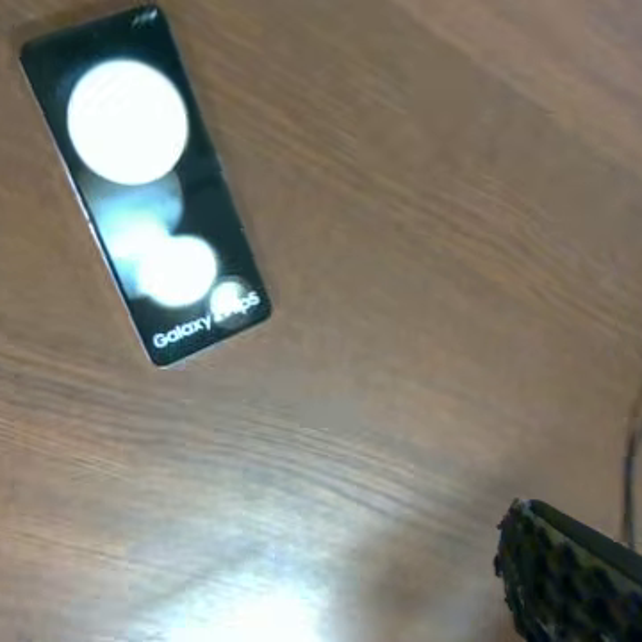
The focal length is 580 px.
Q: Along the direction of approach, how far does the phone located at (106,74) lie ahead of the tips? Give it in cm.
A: The phone located at (106,74): 21.6 centimeters.
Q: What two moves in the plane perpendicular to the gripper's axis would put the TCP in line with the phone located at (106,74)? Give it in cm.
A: It's 6.3 centimeters left and 5.8 centimeters up.
